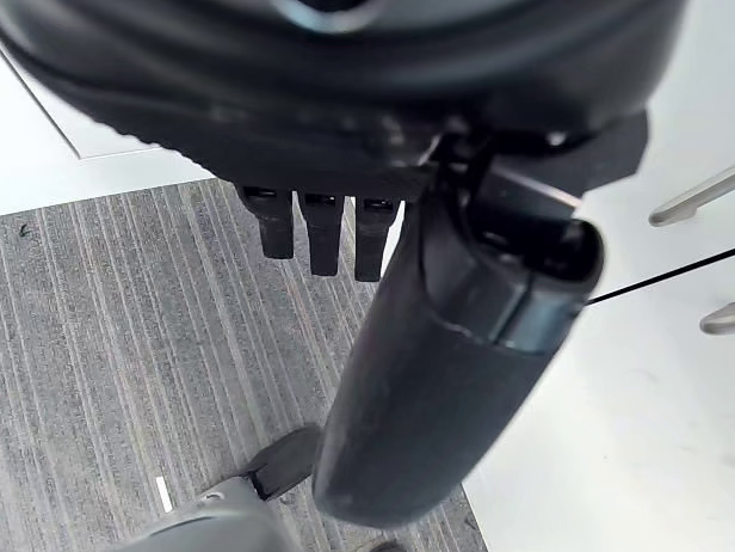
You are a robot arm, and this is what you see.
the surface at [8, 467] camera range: 50 centimetres
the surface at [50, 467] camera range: 51 centimetres
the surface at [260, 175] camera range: 7 centimetres
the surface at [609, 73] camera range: 4 centimetres
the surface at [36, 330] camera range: 55 centimetres
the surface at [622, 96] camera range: 4 centimetres
